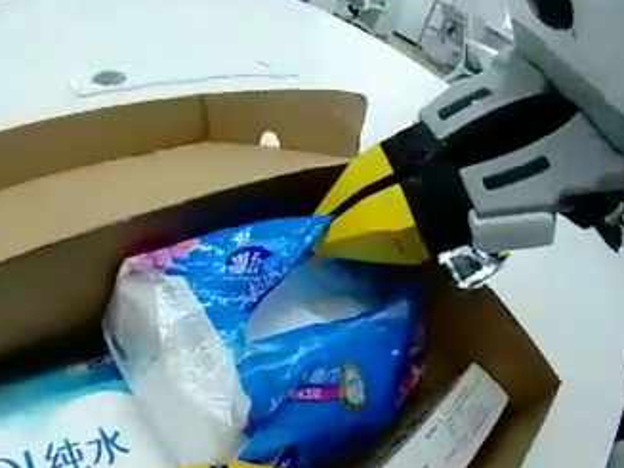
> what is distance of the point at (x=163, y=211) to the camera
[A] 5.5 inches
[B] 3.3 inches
A
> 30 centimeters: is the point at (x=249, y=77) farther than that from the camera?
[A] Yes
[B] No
A
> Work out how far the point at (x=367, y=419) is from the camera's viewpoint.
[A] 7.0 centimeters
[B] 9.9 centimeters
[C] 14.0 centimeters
C
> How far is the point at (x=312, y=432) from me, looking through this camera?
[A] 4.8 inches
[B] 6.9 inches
A
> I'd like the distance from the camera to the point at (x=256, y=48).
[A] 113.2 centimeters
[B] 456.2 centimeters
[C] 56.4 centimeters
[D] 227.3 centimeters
C
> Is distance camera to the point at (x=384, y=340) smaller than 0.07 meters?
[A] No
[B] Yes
A
